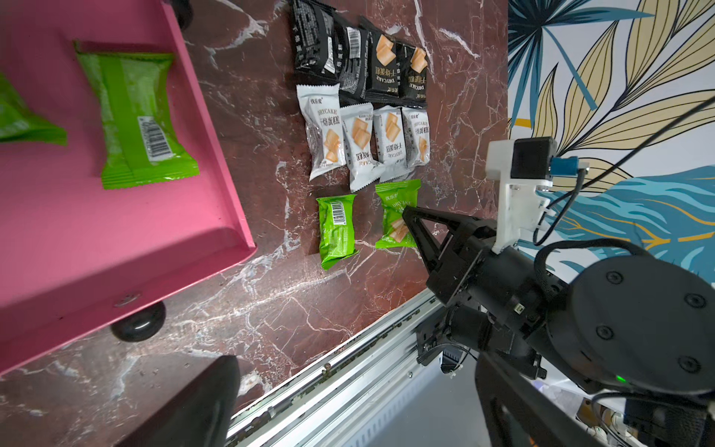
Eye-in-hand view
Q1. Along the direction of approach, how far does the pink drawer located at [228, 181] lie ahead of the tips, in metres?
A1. 0.121

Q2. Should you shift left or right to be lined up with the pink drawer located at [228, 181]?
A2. left

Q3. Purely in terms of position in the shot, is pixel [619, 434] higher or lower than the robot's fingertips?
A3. lower

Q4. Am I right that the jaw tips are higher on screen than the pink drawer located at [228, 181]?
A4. no

